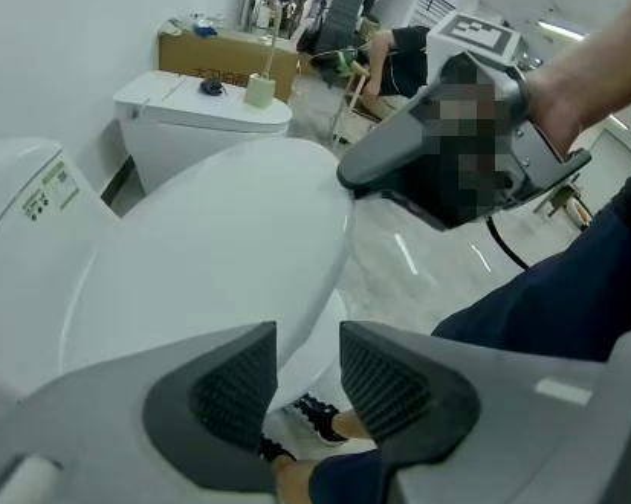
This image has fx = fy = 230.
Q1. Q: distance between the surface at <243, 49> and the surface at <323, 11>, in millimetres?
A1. 3436 millimetres

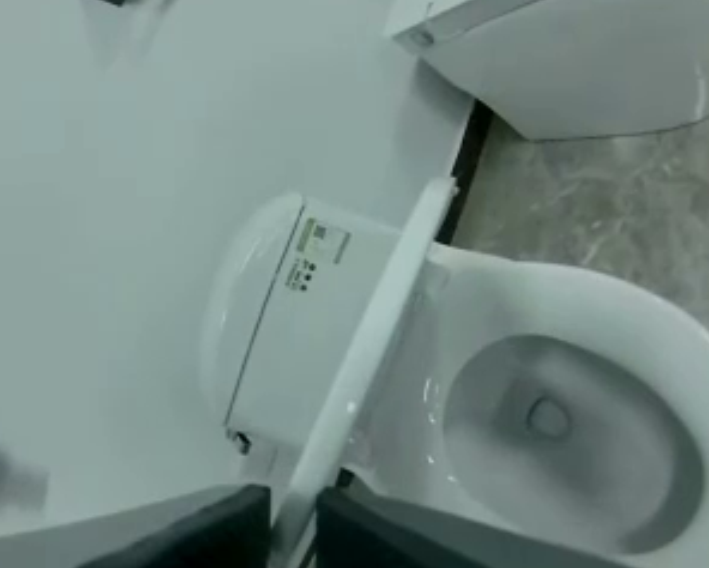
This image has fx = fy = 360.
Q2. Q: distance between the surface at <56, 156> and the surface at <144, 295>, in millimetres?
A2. 337 millimetres

